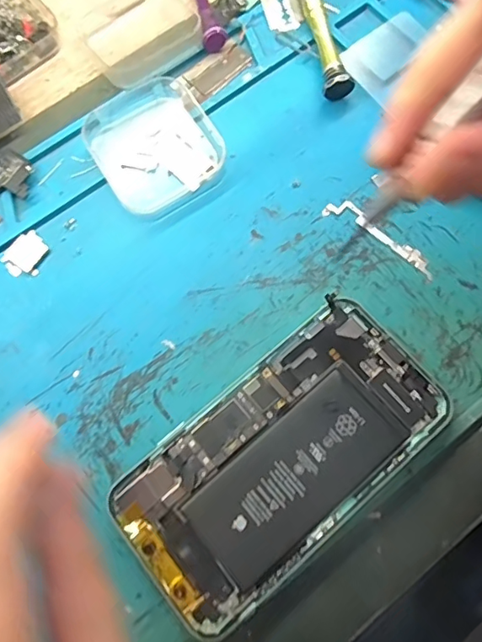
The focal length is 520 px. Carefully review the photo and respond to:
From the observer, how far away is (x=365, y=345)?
25.2 centimetres

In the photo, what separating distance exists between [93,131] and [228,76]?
0.276 feet

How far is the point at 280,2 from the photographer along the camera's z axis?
0.299 metres

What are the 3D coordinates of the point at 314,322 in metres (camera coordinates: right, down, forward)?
(0.035, 0.000, 0.251)

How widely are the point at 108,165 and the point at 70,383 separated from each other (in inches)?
4.60

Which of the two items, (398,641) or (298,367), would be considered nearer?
(298,367)

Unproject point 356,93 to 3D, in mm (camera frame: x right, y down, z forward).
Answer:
(63, -126, 285)

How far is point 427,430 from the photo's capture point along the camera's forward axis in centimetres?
24.0

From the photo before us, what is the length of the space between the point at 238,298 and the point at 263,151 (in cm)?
8.7

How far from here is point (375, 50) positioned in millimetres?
286

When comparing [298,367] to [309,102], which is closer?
[298,367]

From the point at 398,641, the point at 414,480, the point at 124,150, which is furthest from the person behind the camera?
the point at 398,641

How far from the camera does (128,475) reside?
22.7cm

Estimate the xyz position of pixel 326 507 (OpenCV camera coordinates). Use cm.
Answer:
(3.6, 7.9, 22.9)

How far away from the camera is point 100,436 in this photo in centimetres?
23.8

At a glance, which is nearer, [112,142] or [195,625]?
[195,625]

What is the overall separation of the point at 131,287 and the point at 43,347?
5.2cm

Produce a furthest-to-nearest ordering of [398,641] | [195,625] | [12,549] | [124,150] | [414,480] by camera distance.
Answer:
[398,641]
[124,150]
[414,480]
[195,625]
[12,549]

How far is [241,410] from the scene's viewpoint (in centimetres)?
23.8

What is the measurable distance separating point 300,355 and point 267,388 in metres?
0.023

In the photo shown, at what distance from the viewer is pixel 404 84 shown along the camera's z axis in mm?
151

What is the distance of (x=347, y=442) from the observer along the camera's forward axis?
0.236 metres

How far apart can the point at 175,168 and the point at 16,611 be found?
21.4 centimetres
